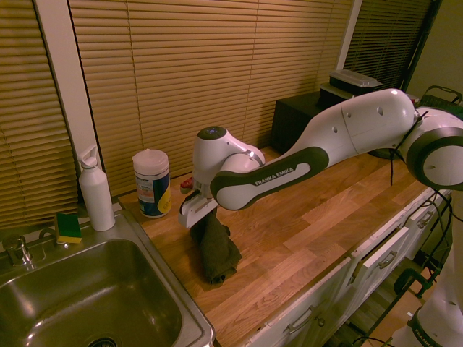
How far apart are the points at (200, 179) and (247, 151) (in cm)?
14.3
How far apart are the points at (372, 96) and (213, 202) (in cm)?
47.8
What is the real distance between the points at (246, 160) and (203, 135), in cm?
11.6
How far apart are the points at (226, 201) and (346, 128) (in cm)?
28.0
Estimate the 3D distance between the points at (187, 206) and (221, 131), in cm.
21.0
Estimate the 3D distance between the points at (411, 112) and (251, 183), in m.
0.313
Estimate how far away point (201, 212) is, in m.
0.787
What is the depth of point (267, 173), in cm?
57.7
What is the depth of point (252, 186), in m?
0.598
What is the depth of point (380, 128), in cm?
51.4
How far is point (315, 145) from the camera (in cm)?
54.9
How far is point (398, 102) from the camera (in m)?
0.498
